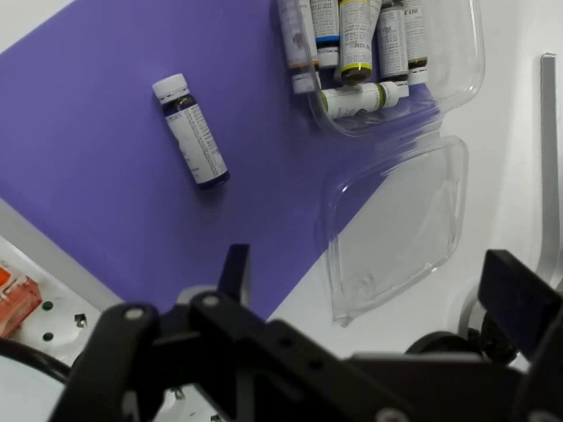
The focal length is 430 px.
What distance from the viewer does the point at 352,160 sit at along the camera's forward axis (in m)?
0.387

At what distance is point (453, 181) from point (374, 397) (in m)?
0.427

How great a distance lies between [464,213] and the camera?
0.474 meters

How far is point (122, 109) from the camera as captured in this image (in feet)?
0.942

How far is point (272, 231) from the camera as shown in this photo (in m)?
0.351

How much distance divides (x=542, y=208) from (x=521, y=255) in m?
0.071

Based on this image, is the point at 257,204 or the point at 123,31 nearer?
the point at 123,31

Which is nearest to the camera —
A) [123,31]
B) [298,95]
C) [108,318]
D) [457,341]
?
[108,318]

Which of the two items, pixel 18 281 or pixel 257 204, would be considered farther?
pixel 257 204

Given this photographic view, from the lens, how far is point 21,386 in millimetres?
267

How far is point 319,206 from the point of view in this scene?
37.3 cm

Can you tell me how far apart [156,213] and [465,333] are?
0.369m

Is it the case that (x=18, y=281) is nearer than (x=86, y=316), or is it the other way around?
(x=18, y=281)

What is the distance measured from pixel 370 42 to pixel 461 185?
0.702ft

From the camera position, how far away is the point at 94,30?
0.276 meters

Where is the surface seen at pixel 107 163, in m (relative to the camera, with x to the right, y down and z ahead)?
(-0.114, -0.032, 0.285)

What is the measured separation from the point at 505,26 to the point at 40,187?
493mm

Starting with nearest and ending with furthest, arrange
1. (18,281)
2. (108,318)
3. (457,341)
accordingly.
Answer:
(108,318), (18,281), (457,341)

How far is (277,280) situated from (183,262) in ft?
0.272

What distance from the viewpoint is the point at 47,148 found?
0.879ft

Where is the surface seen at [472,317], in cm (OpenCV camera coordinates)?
(20.8, 11.7, 46.7)

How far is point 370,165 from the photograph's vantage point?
0.398 m

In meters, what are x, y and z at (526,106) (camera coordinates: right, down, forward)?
(0.296, -0.126, 0.517)
